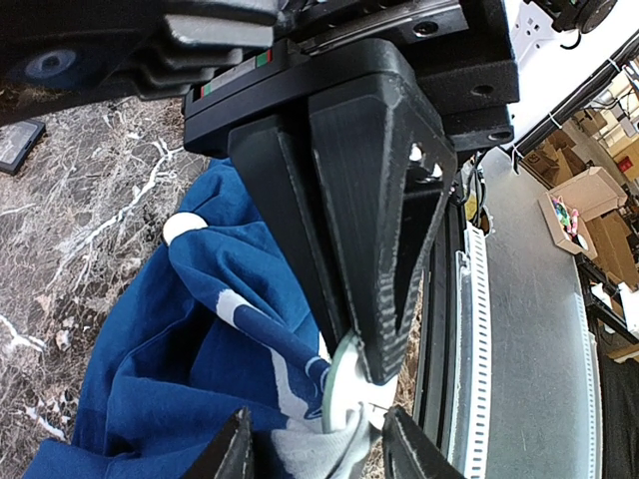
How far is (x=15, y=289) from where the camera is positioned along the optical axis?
0.689 ft

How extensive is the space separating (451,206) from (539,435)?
384 millimetres

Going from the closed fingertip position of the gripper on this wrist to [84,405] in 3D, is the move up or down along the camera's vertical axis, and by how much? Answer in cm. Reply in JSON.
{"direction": "down", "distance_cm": 6.4}

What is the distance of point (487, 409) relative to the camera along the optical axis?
0.350 meters

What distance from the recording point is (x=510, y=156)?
2.397 ft

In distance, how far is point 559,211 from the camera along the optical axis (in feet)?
2.166

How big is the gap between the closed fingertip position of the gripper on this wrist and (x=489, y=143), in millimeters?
107

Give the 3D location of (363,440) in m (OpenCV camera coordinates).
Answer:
(0.014, 0.055, 0.082)

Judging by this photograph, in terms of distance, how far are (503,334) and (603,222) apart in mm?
2222

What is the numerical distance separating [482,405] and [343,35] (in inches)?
16.70

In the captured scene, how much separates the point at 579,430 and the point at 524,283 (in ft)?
0.982

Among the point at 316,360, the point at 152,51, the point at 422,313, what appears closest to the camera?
the point at 152,51

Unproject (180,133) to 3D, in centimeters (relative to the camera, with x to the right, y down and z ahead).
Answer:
(-14.9, -12.2, 35.8)

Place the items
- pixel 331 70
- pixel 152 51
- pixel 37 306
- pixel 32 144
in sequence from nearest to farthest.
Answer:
pixel 152 51, pixel 331 70, pixel 37 306, pixel 32 144

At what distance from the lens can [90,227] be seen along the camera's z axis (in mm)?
266

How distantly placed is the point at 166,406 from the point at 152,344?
0.318 feet

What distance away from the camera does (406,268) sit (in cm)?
10.3

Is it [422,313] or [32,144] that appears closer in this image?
[32,144]

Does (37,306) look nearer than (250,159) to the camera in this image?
No

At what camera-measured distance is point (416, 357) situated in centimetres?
34.7

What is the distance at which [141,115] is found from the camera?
346 mm

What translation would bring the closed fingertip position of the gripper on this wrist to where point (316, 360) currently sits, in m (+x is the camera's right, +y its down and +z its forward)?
(0.000, -0.005, 0.042)

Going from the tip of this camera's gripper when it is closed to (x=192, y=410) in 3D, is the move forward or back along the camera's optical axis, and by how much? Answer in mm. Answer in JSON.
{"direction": "forward", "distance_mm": 40}

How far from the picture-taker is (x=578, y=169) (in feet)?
9.138

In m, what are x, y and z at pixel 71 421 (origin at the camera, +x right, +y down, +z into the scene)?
(-0.180, 0.136, 0.189)

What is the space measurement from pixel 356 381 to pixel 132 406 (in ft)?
0.448

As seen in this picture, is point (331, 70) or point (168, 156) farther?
point (168, 156)
